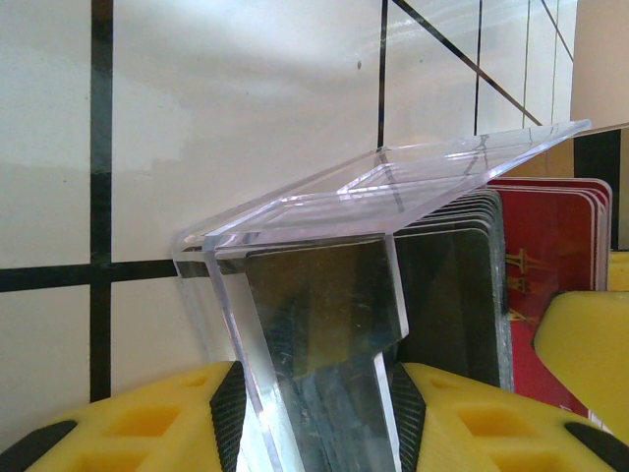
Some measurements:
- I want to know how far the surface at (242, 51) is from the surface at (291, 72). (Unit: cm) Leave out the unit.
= 1.8
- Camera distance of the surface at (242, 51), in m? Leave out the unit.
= 0.099
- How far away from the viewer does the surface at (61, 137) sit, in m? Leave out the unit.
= 0.070
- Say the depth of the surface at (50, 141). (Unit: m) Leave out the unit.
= 0.069
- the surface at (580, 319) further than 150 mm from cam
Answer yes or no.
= no
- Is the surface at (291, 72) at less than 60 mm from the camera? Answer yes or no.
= no
